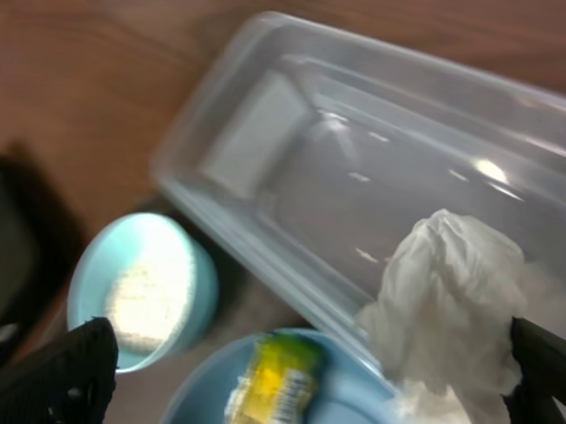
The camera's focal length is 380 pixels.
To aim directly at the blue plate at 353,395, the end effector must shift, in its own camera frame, down.
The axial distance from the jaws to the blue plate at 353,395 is ten centimetres.
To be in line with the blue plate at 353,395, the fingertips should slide four centimetres right.
